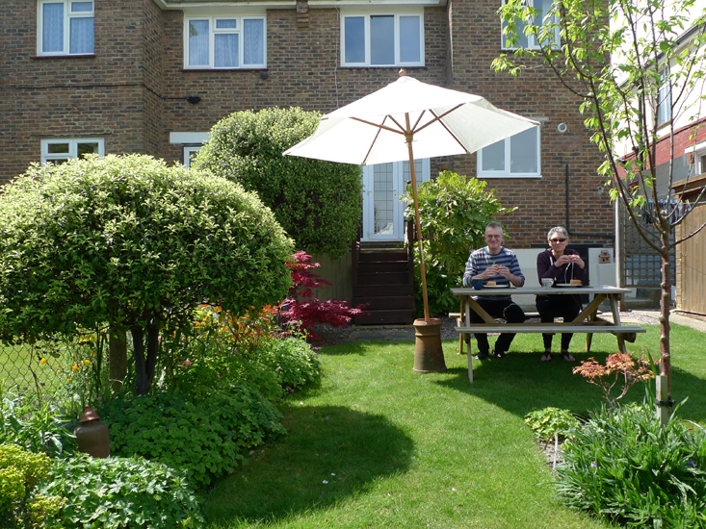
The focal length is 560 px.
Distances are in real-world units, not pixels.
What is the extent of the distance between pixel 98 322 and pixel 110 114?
30.9 feet

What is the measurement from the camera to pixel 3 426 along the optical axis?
272 cm

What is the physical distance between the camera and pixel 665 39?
8.60 feet

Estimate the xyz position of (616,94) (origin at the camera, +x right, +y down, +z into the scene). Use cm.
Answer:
(133, -85, 283)

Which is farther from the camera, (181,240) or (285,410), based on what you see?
(285,410)

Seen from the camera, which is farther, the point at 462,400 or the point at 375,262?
the point at 375,262

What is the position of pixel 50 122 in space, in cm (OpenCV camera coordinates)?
(-635, -298, 1180)

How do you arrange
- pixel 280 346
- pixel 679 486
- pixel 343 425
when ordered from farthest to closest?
1. pixel 280 346
2. pixel 343 425
3. pixel 679 486

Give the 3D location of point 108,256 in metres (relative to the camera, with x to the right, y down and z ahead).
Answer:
(-1.46, -0.05, 3.35)

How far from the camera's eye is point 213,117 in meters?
12.3

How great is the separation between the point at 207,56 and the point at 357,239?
555 centimetres

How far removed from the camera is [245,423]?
3670 mm

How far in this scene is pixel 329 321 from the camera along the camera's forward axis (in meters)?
7.33

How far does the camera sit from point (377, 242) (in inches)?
492

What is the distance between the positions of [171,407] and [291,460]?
812 mm

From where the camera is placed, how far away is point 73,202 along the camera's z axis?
338 centimetres

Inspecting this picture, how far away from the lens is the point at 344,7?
1248cm

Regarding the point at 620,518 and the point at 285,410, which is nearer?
the point at 620,518

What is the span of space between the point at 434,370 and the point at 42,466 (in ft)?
12.8

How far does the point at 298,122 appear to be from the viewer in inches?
368

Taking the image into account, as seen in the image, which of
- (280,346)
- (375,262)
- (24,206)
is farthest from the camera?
(375,262)

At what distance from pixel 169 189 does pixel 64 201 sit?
2.02 ft

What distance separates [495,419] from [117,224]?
116 inches
